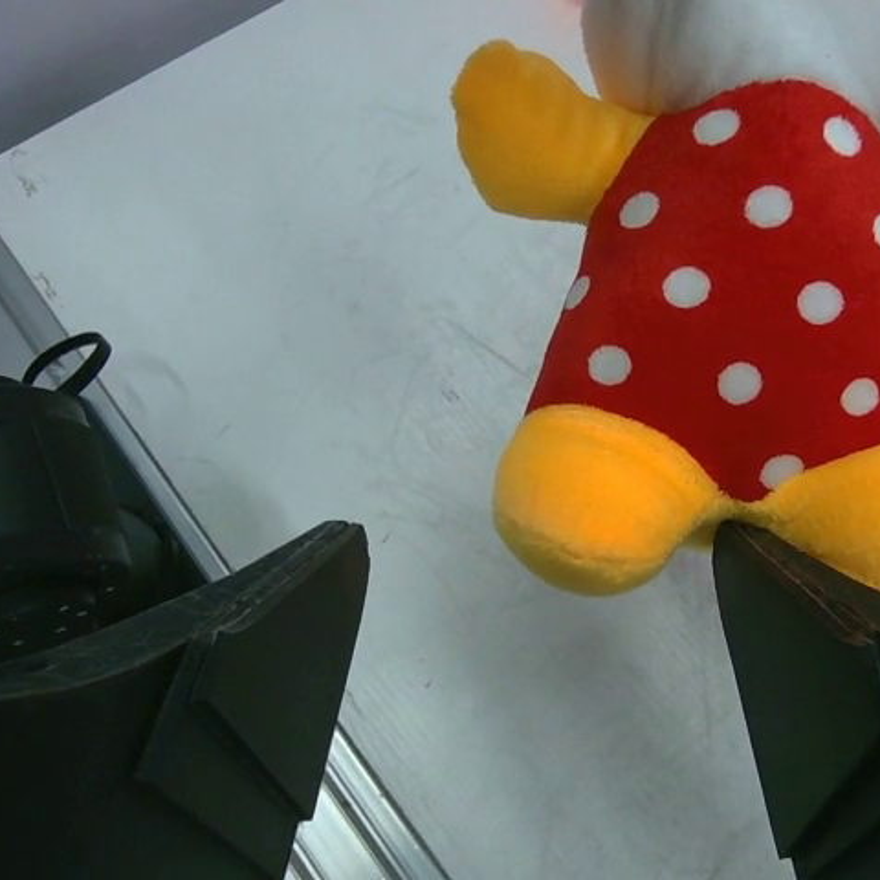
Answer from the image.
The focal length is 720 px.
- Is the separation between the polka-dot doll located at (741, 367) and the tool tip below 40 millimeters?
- nope
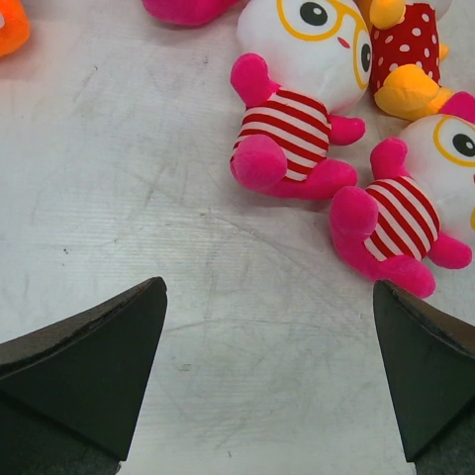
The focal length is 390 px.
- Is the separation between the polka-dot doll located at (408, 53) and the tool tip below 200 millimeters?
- nope
